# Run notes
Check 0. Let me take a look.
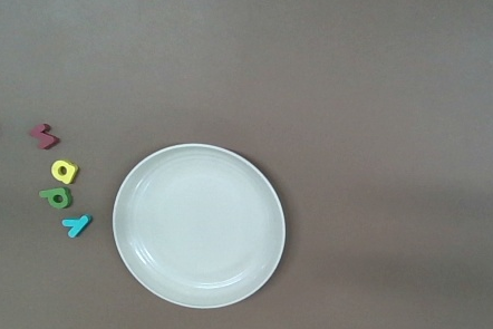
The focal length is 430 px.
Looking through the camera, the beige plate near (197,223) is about 20.3 in away.
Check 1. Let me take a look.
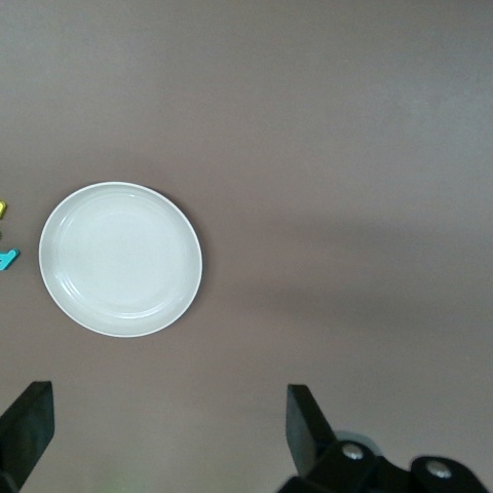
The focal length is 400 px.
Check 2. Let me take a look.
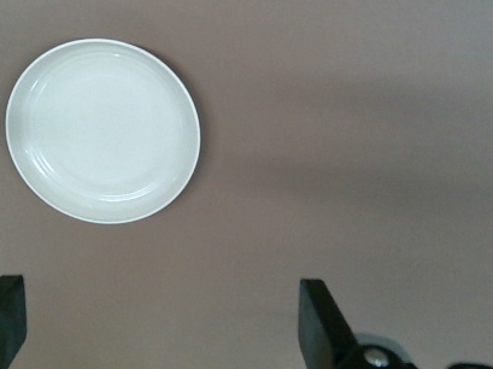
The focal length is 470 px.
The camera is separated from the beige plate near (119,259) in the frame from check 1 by 19.8 in.
